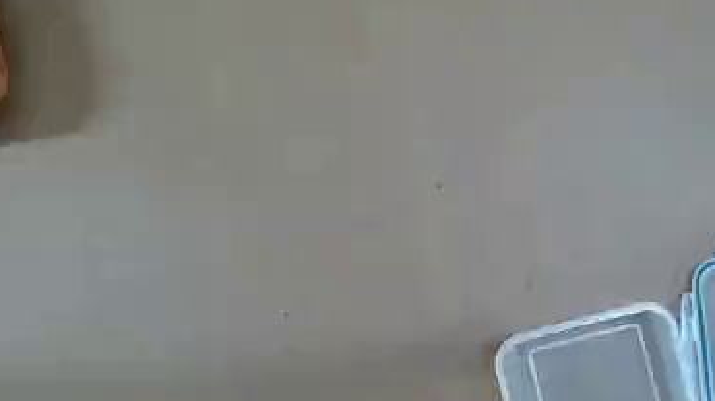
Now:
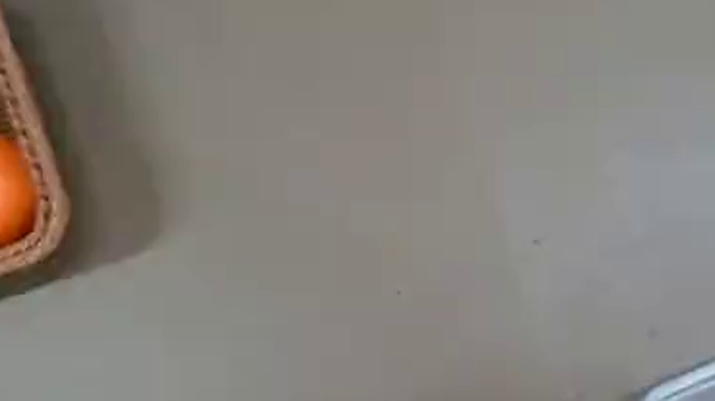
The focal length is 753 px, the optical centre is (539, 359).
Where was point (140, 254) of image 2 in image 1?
[69, 135]
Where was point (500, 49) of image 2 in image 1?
[429, 1]
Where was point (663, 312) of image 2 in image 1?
[540, 269]
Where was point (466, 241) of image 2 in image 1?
[372, 174]
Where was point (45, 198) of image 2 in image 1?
out of view
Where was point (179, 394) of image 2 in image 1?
[90, 271]
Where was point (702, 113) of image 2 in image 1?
[603, 94]
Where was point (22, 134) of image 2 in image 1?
out of view
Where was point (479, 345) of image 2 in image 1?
[371, 271]
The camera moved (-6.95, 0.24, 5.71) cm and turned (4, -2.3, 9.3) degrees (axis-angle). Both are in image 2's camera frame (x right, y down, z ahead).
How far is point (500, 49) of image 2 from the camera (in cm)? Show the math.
Match in image 1: (429, 1)
Lens distortion: small
With the camera's turn undone = (429, 1) rotated by (-4, 2.3, -9.3) degrees = (412, 84)
Shift in x = 412 - 500 = -88 px
Pixels from centre = 412 - 539 = -127 px
Depth = (focal length * move right - pixels from centre * move ahead) / shift = (753 * (-6.95) - (-127) * 5.71) / (-88) = (-5233.35 - (-725.17)) / (-88) = -4508.18 / (-88) = 51.2 cm
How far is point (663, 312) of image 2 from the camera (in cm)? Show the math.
Match in image 1: (540, 269)
Lens distortion: small
With the camera's turn undone = (540, 269) rotated by (-4, 2.3, -9.3) degrees = (560, 320)
Shift in x = 560 - 663 = -103 px
Pixels from centre = 560 - 539 = 21 px
Depth = (focal length * move right - pixels from centre * move ahead) / shift = (753 * (-6.95) - 21 * 5.71) / (-103) = (-5233.35 - 119.91) / (-103) = -5353.26 / (-103) = 52.0 cm
